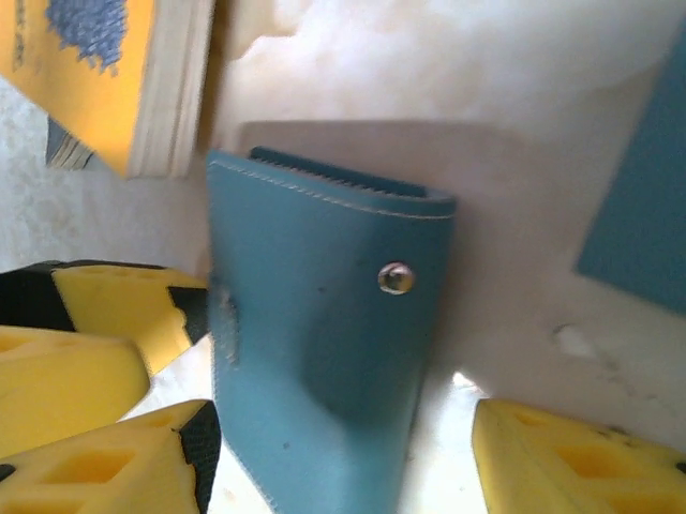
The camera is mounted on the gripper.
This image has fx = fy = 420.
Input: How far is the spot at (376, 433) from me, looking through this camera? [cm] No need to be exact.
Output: 10
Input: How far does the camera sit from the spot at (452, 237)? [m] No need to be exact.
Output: 0.09
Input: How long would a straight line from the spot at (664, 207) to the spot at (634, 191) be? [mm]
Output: 5
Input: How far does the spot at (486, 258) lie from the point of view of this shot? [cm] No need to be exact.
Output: 9
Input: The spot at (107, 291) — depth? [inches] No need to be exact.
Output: 6
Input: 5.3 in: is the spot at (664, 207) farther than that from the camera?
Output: No
